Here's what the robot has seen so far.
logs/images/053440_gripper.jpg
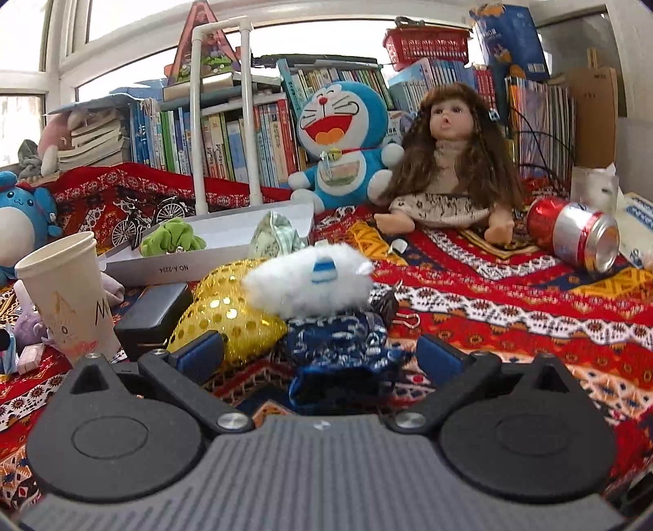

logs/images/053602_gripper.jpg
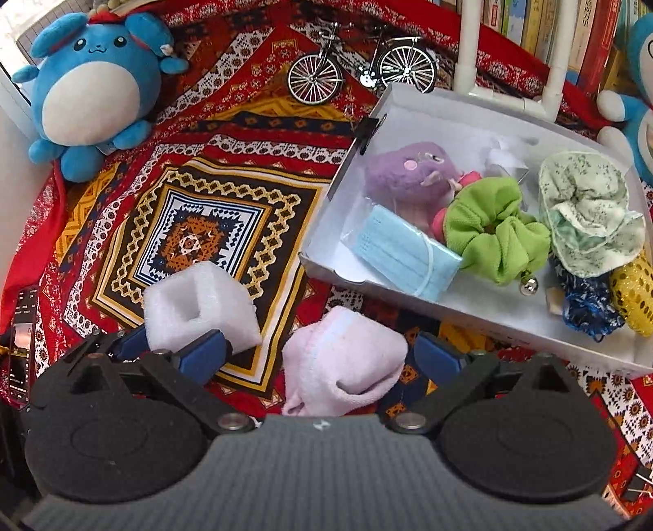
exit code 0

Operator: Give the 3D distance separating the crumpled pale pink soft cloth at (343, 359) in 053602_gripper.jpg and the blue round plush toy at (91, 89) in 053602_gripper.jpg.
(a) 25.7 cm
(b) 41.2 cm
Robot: b
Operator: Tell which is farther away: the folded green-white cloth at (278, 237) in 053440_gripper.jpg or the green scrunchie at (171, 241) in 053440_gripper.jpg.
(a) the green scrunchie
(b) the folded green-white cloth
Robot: a
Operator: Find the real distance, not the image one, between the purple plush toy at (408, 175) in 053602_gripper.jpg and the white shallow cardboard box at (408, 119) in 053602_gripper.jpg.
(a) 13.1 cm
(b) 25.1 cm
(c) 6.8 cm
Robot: a
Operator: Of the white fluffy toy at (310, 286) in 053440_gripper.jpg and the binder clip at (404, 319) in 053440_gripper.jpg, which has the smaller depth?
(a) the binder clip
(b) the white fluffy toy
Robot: b
